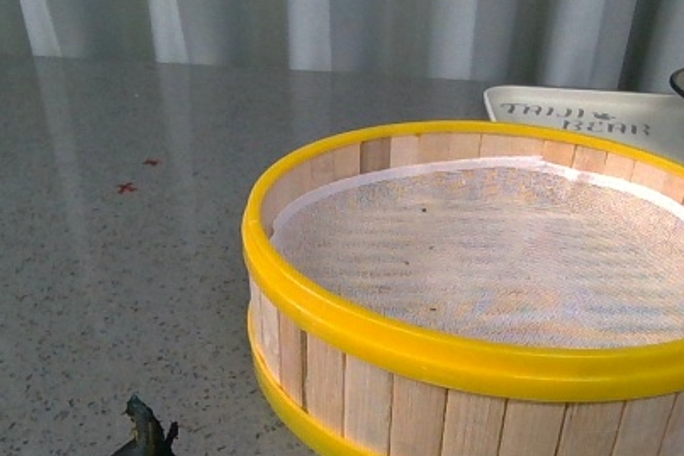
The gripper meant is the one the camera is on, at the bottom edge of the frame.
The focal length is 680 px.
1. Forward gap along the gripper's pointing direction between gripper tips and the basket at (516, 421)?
80 mm
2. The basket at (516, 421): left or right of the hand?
right
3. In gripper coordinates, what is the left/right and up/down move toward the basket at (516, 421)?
right by 30 mm and down by 60 mm
